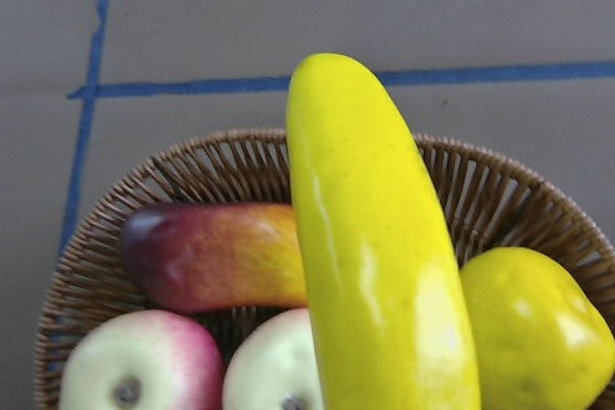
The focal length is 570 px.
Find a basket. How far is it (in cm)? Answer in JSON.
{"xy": [498, 204], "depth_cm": 30.4}
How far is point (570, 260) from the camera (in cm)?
28.5
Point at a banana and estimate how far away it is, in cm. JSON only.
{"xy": [385, 301], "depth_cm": 10.8}
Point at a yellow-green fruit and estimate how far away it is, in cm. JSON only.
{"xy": [546, 347], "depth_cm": 23.4}
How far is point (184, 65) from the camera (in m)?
0.39
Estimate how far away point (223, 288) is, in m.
0.28
